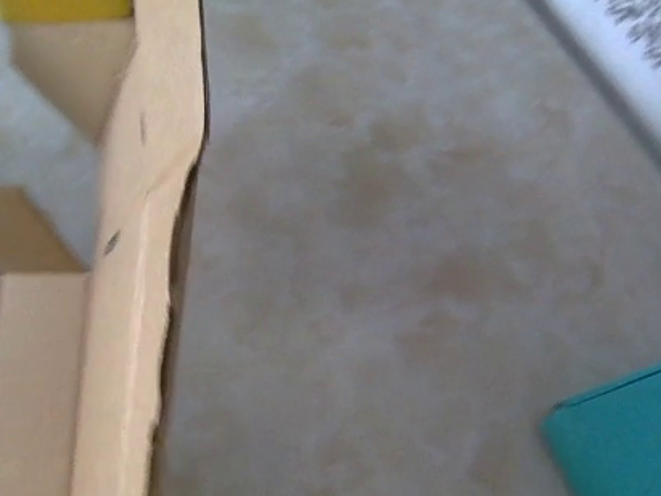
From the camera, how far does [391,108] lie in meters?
0.500

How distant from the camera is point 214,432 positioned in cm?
33.4

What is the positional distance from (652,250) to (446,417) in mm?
213

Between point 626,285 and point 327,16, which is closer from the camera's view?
point 626,285

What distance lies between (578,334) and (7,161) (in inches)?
15.00

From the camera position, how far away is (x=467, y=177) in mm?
463

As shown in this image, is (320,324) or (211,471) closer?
(211,471)

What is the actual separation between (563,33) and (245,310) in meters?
0.424

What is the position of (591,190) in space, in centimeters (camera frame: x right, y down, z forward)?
(19.9, -4.4, 46.9)

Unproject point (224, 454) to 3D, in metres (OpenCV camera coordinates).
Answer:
(-0.055, 0.107, 0.327)

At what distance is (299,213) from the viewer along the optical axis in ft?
1.407

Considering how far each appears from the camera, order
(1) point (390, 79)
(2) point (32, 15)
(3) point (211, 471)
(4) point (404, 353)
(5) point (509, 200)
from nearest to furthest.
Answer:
(2) point (32, 15), (3) point (211, 471), (4) point (404, 353), (5) point (509, 200), (1) point (390, 79)

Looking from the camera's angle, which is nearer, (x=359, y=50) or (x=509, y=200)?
(x=509, y=200)

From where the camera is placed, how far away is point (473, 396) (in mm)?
357

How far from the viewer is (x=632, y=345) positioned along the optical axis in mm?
388

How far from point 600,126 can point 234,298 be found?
33.9 cm

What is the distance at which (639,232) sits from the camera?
44.8 cm

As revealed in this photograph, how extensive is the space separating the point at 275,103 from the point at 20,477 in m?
0.303

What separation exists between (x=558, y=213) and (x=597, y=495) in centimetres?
21.4

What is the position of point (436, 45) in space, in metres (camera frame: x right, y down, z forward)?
(0.093, -0.174, 0.555)

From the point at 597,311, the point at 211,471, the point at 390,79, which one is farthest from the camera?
the point at 390,79

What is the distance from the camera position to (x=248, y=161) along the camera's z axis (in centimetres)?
45.2

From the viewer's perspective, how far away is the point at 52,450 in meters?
0.309
